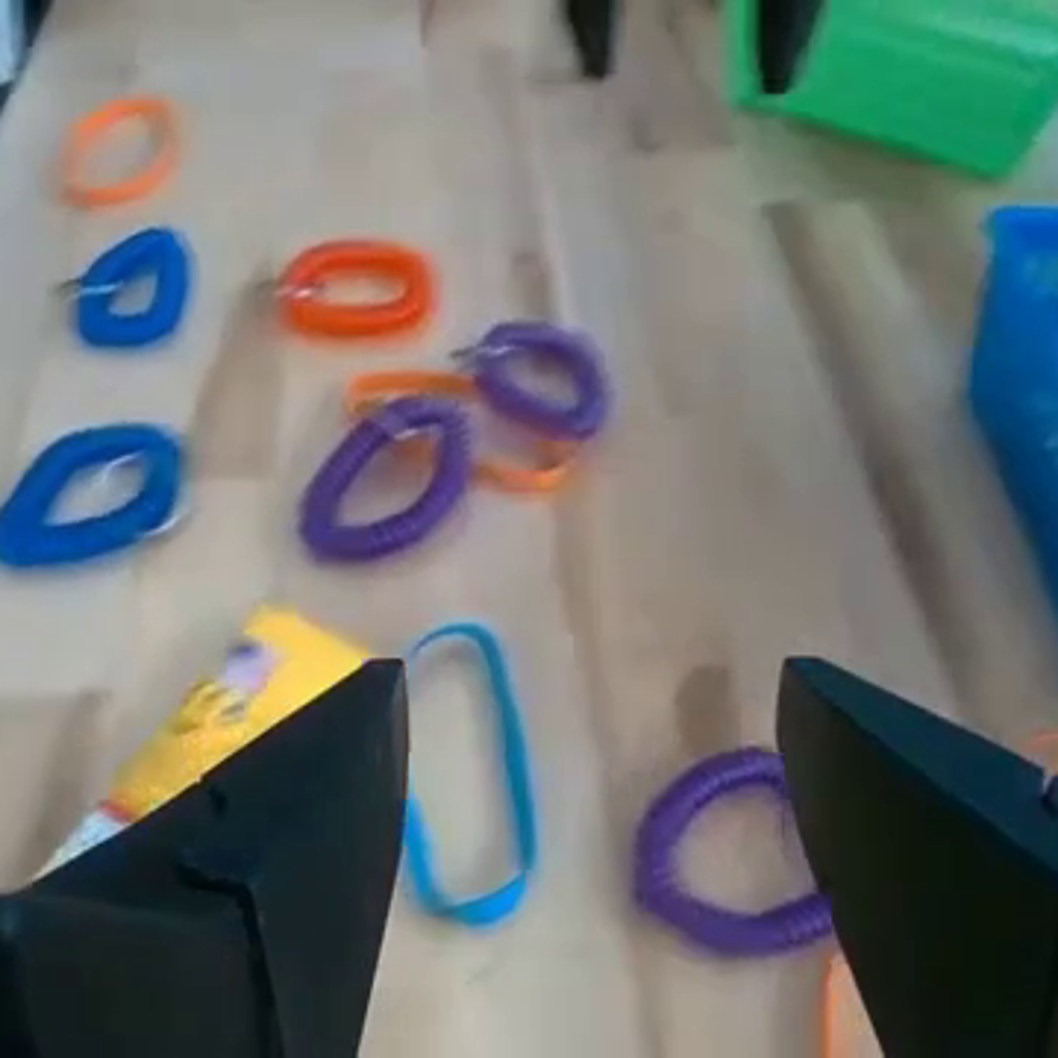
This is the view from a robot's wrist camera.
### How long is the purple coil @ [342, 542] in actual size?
2.4 inches.

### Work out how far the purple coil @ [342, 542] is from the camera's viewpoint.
10.5 inches.

